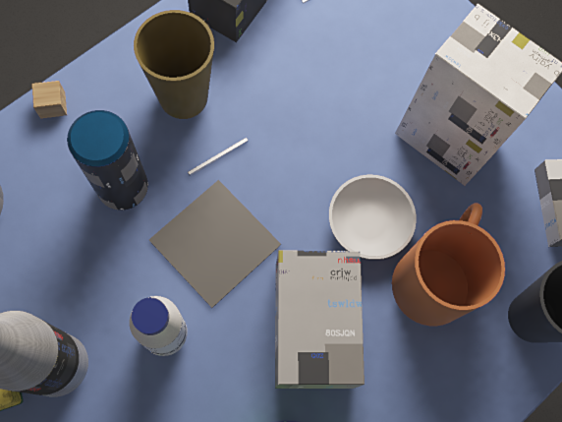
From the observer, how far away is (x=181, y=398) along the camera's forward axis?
668 mm

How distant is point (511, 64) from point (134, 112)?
1.284ft

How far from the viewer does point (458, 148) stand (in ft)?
2.278

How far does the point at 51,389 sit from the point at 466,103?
0.443m

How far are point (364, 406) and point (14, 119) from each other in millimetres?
470

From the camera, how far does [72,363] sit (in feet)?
2.006

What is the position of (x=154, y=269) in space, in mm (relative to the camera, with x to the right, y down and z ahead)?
(-128, 59, 704)

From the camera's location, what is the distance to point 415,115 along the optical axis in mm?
702

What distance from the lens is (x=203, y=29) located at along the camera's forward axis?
67.0 cm

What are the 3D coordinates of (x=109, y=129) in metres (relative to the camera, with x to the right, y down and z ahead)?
(-0.148, -0.071, 0.602)

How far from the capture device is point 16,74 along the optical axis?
1.446 metres

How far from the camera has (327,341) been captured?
0.625m

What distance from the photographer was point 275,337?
2.235 feet

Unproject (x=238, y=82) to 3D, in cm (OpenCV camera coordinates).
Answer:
(-4.7, -14.3, 77.1)

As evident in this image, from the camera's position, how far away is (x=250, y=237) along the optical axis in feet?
2.347
